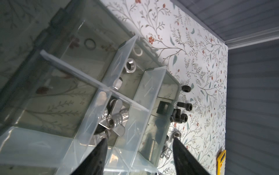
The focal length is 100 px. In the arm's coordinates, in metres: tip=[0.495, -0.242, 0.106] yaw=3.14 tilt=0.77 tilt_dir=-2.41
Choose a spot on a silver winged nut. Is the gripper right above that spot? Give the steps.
Silver winged nut: pixel (112, 119)
Going straight down, the gripper lands at: (115, 126)
Error right in the image ~ -0.001 m
Error up in the image ~ 0.007 m
Image right, in the arm's axes = (cos(yaw), sin(yaw)) = (cos(3.14), sin(3.14)) = (-1.000, 0.002)
Image up, in the arm's axes = (-sin(yaw), cos(yaw)) = (-0.002, -1.000)
Move = error right * image right + error up * image up = -0.001 * (-1.000, 0.002) + 0.007 * (-0.002, -1.000) = (0.001, -0.007) m
Target = tip + move = (0.495, -0.242) + (0.001, -0.007) = (0.496, -0.249) m
Length of the move = sqrt(0.001**2 + (-0.007)**2) = 0.007 m
Lined up (within 0.02 m)? 0.007 < 0.02, so yes
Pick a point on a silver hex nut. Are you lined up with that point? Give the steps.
Silver hex nut: pixel (130, 65)
Going straight down, the gripper lands at: (115, 126)
Error right in the image ~ 0.036 m
Error up in the image ~ 0.091 m
Image right, in the arm's axes = (cos(yaw), sin(yaw)) = (cos(3.14), sin(3.14)) = (-1.000, 0.002)
Image up, in the arm's axes = (-sin(yaw), cos(yaw)) = (-0.002, -1.000)
Move = error right * image right + error up * image up = 0.036 * (-1.000, 0.002) + 0.091 * (-0.002, -1.000) = (-0.036, -0.091) m
Target = tip + move = (0.495, -0.242) + (-0.036, -0.091) = (0.459, -0.333) m
Length of the move = sqrt((-0.036)**2 + (-0.091)**2) = 0.098 m
Lined up (within 0.02 m)? 0.098 >= 0.02, so no
